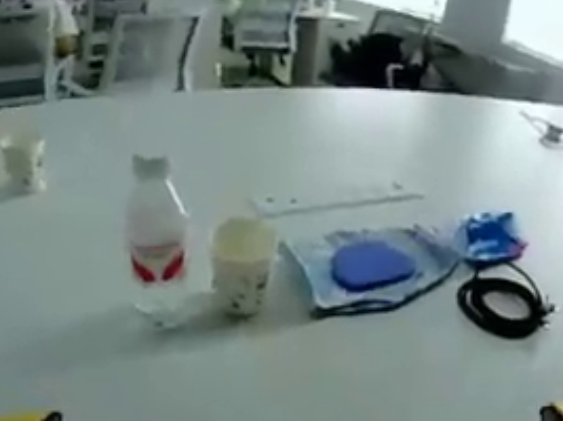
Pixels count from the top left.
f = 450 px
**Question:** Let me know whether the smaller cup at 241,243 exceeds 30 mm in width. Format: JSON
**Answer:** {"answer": true}

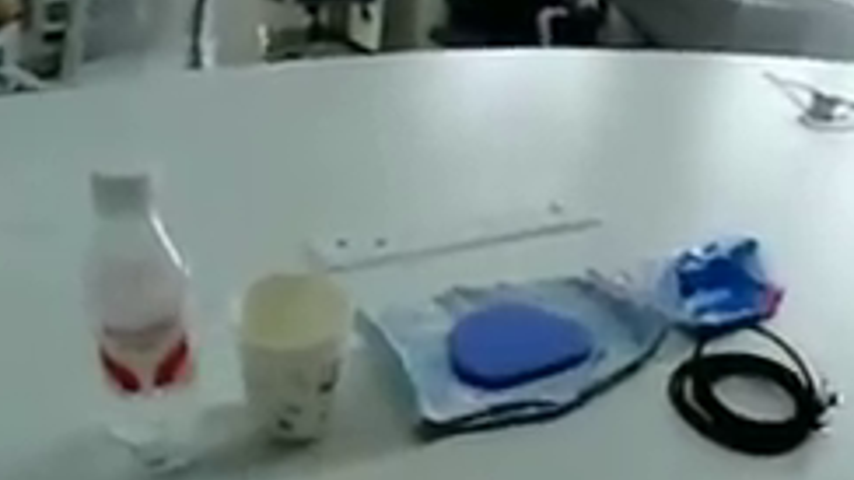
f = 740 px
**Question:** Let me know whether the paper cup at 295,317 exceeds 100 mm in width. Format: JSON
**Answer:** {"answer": false}

